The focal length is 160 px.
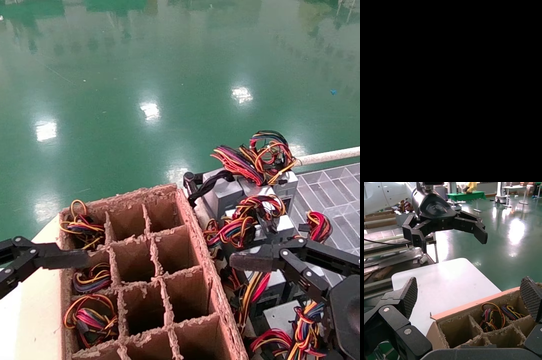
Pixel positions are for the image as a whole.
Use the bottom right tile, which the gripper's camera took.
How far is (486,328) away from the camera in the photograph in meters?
0.441

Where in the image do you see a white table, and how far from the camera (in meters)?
(448, 281), 1.049 meters

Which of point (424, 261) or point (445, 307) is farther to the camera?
point (424, 261)

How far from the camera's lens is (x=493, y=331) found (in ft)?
1.392

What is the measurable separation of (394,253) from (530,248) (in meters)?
2.410

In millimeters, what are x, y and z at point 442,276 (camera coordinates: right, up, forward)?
(-71, -39, 1101)

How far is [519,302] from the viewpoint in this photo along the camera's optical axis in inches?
20.70

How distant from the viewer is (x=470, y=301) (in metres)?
0.889

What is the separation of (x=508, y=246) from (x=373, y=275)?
2.472m

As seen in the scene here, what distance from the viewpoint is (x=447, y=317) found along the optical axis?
0.449 m

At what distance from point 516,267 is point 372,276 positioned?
2011 mm

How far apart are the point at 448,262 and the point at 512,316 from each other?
852 mm

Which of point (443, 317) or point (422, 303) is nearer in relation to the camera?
point (443, 317)

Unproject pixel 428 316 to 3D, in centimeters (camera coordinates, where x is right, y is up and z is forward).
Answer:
(-12.2, -22.7, 81.5)

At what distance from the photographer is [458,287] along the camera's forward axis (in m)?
0.999

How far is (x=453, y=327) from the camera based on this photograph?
1.540 ft

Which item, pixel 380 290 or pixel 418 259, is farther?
pixel 418 259

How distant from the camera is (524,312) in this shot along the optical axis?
0.519 meters
